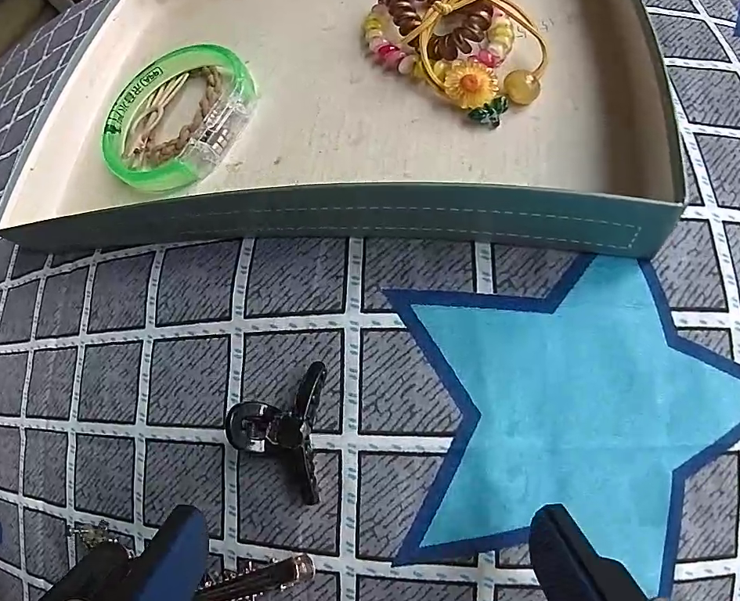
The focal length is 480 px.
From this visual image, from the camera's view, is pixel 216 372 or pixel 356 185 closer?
pixel 356 185

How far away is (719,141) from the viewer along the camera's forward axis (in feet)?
0.472

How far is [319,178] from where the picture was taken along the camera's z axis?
0.176 metres

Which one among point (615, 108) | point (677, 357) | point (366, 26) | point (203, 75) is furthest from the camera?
point (203, 75)

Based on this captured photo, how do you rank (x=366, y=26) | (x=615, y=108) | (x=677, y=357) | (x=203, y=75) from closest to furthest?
1. (x=677, y=357)
2. (x=615, y=108)
3. (x=366, y=26)
4. (x=203, y=75)

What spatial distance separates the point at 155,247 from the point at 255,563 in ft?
0.442

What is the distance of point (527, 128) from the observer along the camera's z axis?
16.1 cm

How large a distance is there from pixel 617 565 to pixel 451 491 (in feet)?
0.205

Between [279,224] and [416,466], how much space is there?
0.301 feet

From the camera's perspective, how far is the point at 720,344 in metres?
0.124

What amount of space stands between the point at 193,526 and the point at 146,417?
0.288 ft

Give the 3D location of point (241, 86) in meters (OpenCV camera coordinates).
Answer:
(-0.054, -0.094, 0.188)

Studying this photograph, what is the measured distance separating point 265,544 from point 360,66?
0.190 metres

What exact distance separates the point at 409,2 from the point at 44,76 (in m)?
0.321

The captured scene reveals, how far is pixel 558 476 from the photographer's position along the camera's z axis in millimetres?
125

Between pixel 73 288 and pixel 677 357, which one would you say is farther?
pixel 73 288

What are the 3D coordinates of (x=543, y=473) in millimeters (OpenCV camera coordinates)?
(51, 49, 127)

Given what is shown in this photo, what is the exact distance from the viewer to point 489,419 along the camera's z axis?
13.6 centimetres

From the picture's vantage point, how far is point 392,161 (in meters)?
0.170

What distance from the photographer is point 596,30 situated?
0.171 meters

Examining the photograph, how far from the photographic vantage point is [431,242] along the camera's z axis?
0.160 metres

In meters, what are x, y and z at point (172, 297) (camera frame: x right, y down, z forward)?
(-0.078, -0.003, 0.180)

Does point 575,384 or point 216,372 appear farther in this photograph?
point 216,372
